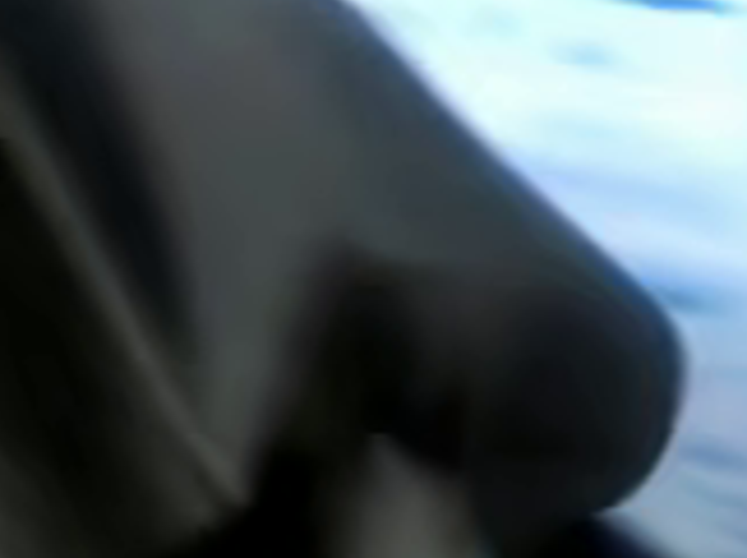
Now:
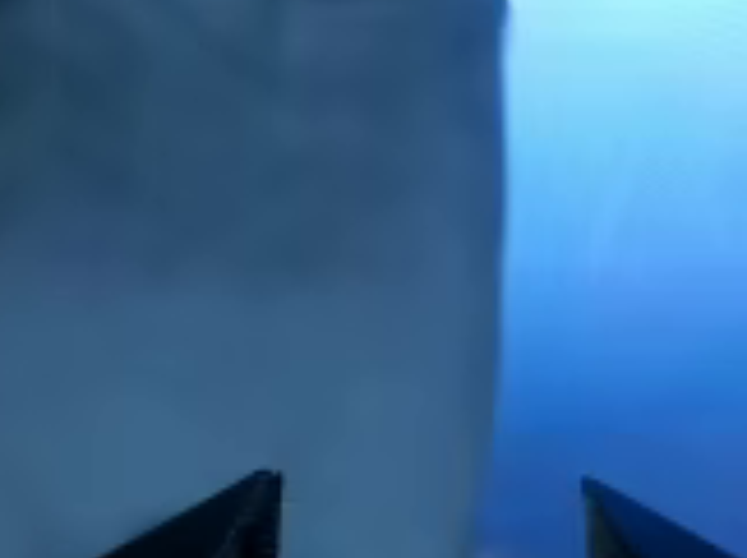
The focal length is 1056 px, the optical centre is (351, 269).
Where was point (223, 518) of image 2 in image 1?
on the gripper
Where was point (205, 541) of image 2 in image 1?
on the gripper
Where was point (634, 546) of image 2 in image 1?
on the gripper
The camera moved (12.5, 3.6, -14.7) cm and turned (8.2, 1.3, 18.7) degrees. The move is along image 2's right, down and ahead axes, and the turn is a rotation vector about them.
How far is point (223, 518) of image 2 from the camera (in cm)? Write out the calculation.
Match in image 1: it moves with the camera, so can't triangulate
Depth ≈ 14.1 cm
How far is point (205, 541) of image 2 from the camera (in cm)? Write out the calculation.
Match in image 1: it moves with the camera, so can't triangulate
Depth ≈ 13.2 cm
